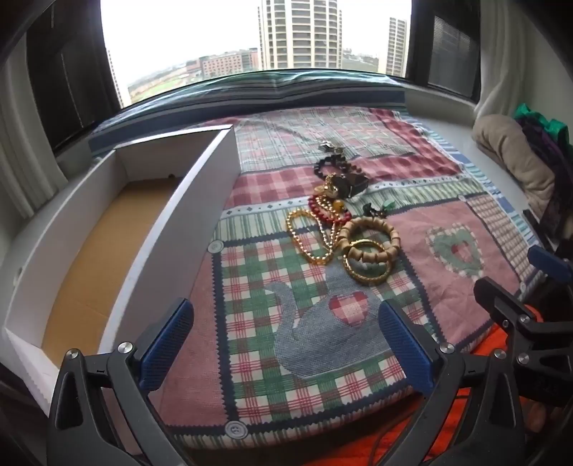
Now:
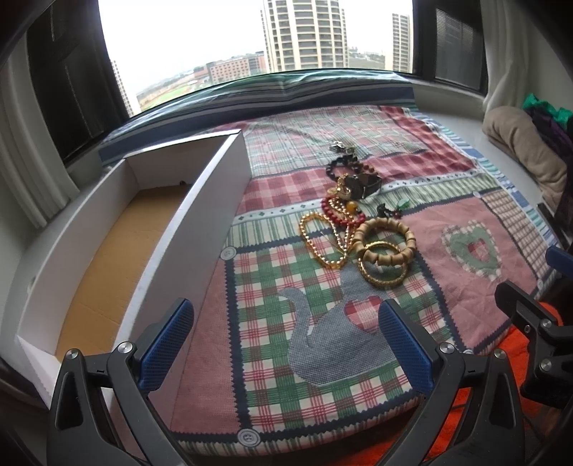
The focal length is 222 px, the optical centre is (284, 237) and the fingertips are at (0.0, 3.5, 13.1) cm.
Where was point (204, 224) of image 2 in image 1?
[193, 218]
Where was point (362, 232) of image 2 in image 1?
[348, 229]
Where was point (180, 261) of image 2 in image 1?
[170, 254]
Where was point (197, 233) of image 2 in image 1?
[186, 227]
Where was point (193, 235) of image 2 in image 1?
[183, 229]
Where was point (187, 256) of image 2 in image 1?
[177, 249]
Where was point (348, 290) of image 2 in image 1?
[333, 285]
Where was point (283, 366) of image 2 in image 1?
[269, 358]
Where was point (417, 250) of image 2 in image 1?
[401, 249]
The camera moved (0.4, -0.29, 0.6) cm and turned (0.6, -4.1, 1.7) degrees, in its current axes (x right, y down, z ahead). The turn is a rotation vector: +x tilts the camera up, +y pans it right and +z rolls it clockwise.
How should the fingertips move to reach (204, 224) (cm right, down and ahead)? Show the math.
Match in image 1: (193, 218)
Lens distortion: small
Corrected for the turn = (193, 218) rotated by (-0.6, 4.1, -1.7) degrees = (211, 223)
Parallax in x = 211 - 204 = 7 px, too small to triangulate
Estimated depth: about 25.6 cm
Right of the camera: about -9.8 cm
Down from the camera: about -1.5 cm
From the fingertips = (right, down, depth) - fingertips = (-9.8, -1.5, 25.6) - (0.0, 3.5, 13.1) = (-9.8, -5.0, 12.5) cm
Between the fingers? no
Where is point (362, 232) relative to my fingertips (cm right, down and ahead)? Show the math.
Match in image 1: (348, 229)
Lens distortion: small
Corrected for the turn = (348, 229) rotated by (-0.6, 4.1, -1.7) degrees = (365, 229)
Parallax in x = 365 - 362 = 3 px, too small to triangulate
Estimated depth: about 27.8 cm
Right of the camera: about 10.2 cm
Down from the camera: about -0.7 cm
From the fingertips = (right, down, depth) - fingertips = (10.2, -0.7, 27.8) - (0.0, 3.5, 13.1) = (10.2, -4.2, 14.7) cm
Between the fingers? no
